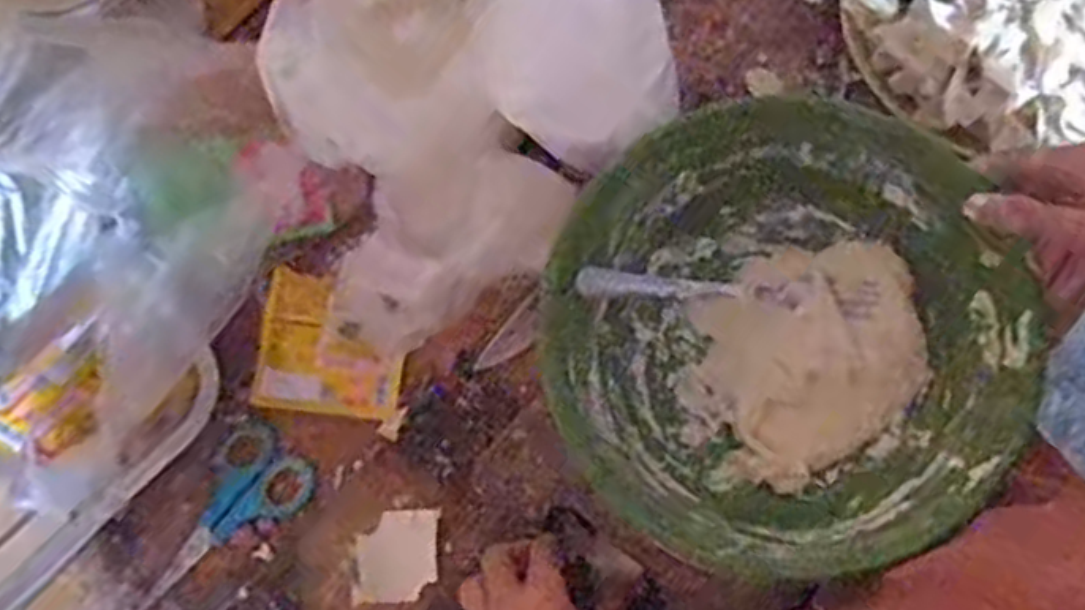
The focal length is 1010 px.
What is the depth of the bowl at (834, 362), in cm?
53.8
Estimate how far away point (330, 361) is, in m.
0.59
